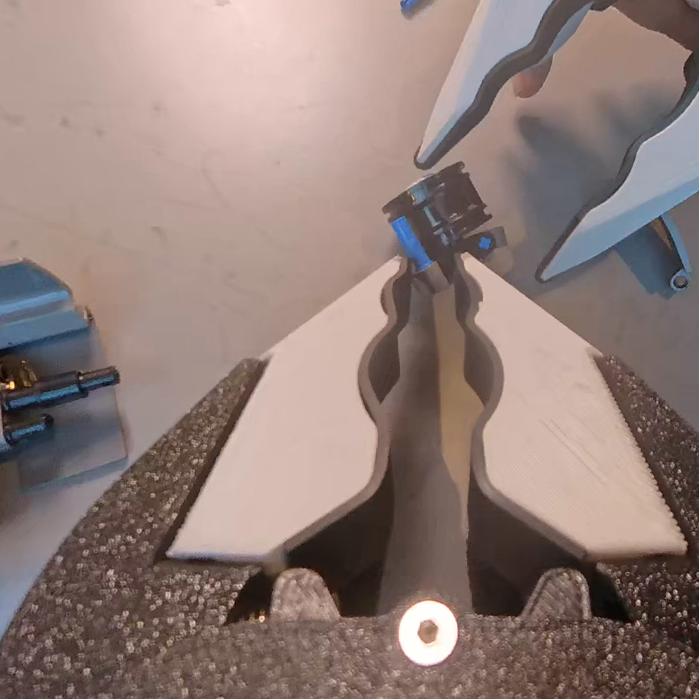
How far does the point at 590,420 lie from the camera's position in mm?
77

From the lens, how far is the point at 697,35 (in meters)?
0.150

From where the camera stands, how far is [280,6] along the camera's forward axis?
19.8 cm

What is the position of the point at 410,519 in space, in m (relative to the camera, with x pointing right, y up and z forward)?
(0.020, -0.049, 0.151)

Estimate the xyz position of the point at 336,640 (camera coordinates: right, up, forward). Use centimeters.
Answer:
(0.0, -2.9, 5.5)

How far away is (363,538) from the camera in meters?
0.073

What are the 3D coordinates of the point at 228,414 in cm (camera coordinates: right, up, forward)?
(-1.8, -1.0, 9.0)

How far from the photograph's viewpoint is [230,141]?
18.0 centimetres

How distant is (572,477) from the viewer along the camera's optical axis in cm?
7.0

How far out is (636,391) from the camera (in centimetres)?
8.1

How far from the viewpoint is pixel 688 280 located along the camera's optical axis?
0.170 meters

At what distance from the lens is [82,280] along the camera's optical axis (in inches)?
6.47

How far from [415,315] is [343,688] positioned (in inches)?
5.01
